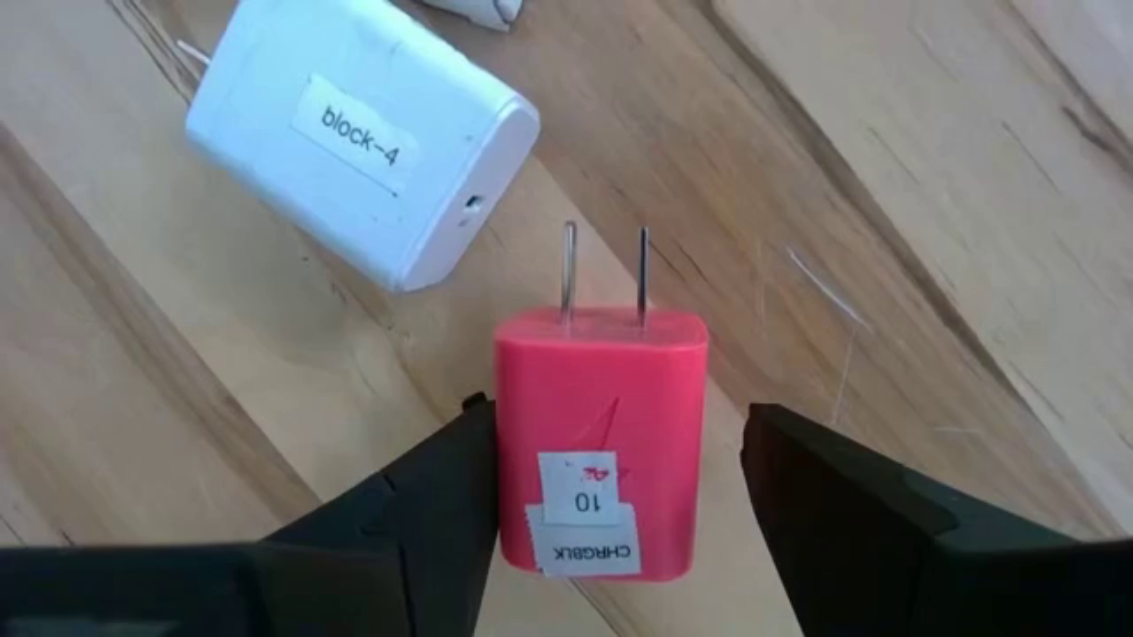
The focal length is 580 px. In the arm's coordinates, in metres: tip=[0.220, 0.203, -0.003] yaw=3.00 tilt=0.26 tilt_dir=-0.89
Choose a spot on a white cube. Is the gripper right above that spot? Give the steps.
White cube: pixel (363, 151)
Spot straight below the gripper: (630, 418)
Error right in the image ≈ -0.039 m
Error up in the image ≈ 0.047 m
Image right, in the arm's axes = (cos(yaw), sin(yaw)) = (cos(3.00), sin(3.00)) = (-0.990, 0.141)
Image up, in the arm's axes = (-sin(yaw), cos(yaw)) = (-0.141, -0.990)
Move = error right × image right + error up × image up = -0.039 × (-0.990, 0.141) + 0.047 × (-0.141, -0.990) = (0.032, -0.052) m
New position = tip + move = (0.220, 0.203) + (0.032, -0.052) = (0.252, 0.151) m
Distance to move = √(0.032² + (-0.052)²) = 0.061 m
Lined up (within 0.02 m)? 0.061 ≥ 0.02, so no
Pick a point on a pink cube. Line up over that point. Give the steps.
Pink cube: pixel (602, 441)
Spot straight below the gripper: (630, 418)
Error right in the image ≈ -0.003 m
Error up in the image ≈ 0.004 m
Image right, in the arm's axes = (cos(yaw), sin(yaw)) = (cos(3.00), sin(3.00)) = (-0.990, 0.141)
Image up, in the arm's axes = (-sin(yaw), cos(yaw)) = (-0.141, -0.990)
Move = error right × image right + error up × image up = -0.003 × (-0.990, 0.141) + 0.004 × (-0.141, -0.990) = (0.002, -0.004) m
New position = tip + move = (0.220, 0.203) + (0.002, -0.004) = (0.222, 0.199) m
Distance to move = √(0.002² + (-0.004)²) = 0.004 m
Lined up before moving (within 0.02 m)? 0.004 < 0.02, so yes
